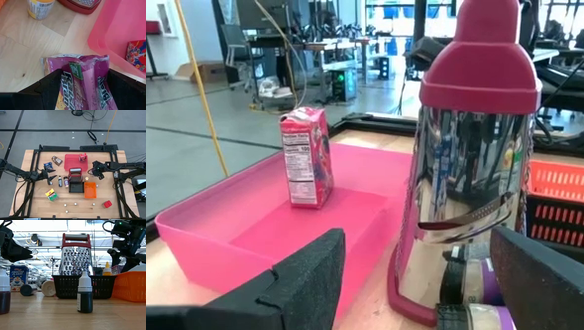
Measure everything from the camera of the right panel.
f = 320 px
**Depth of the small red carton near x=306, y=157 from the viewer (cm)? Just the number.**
38.9

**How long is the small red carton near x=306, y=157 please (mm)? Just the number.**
133

